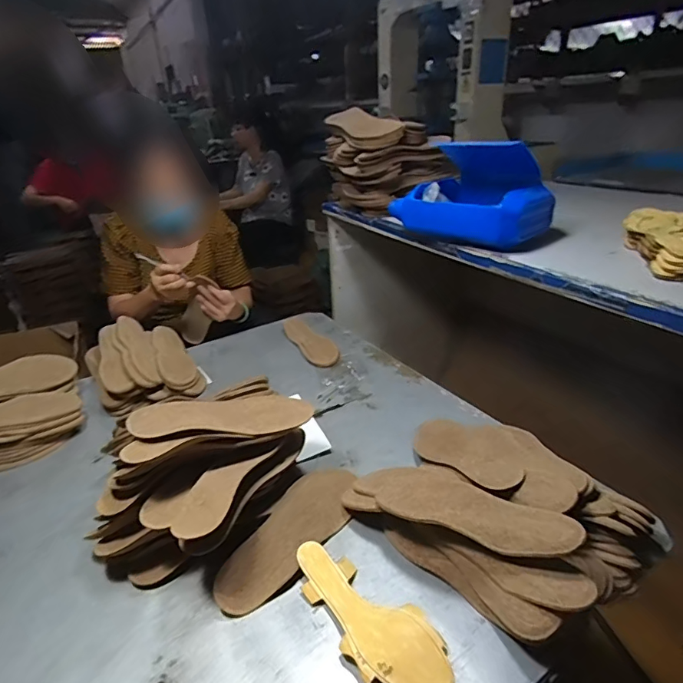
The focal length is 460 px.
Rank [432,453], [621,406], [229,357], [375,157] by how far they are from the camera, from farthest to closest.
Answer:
[621,406], [229,357], [375,157], [432,453]

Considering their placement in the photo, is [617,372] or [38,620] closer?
[38,620]

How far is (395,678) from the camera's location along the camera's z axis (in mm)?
472

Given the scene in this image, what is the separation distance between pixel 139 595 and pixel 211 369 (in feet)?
1.973

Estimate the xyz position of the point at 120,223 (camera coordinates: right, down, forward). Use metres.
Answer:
(-0.607, -0.323, 1.256)

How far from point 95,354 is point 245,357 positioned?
13.74 inches

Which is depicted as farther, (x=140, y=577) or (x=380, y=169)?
(x=380, y=169)

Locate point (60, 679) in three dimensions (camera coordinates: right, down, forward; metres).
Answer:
(-0.313, 0.376, 0.509)

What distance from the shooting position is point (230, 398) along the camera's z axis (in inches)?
29.13

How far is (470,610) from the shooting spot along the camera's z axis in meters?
0.545

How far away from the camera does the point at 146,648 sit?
525mm

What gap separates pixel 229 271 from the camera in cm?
141.8

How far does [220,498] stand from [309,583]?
0.154 metres

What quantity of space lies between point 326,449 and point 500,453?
0.301 m

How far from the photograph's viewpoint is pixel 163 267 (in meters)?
1.075

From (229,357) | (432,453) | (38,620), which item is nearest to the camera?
(38,620)

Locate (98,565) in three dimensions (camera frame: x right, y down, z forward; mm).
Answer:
(-333, 308, 628)

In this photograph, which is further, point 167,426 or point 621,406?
point 621,406

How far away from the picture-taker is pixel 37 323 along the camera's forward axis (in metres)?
2.098

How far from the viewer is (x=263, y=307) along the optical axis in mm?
2278

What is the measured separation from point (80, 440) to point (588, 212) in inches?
57.00

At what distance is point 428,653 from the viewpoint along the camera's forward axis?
0.492 meters

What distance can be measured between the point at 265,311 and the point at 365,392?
139.6 centimetres
